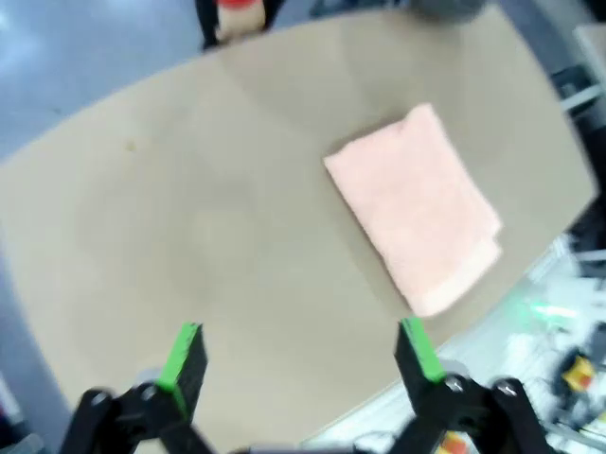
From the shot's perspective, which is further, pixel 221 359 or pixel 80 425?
pixel 221 359

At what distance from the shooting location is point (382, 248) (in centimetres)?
49.4

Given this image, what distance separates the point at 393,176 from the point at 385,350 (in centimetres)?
26.3

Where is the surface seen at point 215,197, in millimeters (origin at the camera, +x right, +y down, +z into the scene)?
(-122, -50, 471)

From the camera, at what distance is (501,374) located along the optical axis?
0.697 m

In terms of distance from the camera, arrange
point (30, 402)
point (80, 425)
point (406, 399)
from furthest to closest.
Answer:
point (30, 402), point (406, 399), point (80, 425)

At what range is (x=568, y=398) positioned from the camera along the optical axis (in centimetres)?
70.4

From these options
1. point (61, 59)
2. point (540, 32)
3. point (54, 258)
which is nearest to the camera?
point (54, 258)

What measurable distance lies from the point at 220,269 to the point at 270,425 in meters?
0.238

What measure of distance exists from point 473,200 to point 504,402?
0.488 meters

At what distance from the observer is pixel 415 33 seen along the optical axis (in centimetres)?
59.7

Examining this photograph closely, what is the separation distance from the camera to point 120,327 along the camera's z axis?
0.417 meters

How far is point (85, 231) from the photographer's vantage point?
1.391 feet

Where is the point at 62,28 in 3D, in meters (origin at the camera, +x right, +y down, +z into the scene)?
(-1.289, -1.093, 1.273)

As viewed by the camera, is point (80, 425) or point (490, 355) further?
point (490, 355)

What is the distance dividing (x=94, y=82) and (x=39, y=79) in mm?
355

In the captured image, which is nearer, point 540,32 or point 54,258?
point 54,258

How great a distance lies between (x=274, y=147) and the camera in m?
0.500

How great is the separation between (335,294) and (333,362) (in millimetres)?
101

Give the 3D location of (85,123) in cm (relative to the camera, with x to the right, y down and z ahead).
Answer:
(-33.9, -17.0, 44.3)

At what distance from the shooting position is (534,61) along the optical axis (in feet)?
2.242

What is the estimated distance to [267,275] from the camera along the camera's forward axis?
18.55 inches

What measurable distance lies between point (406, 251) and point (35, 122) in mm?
1667
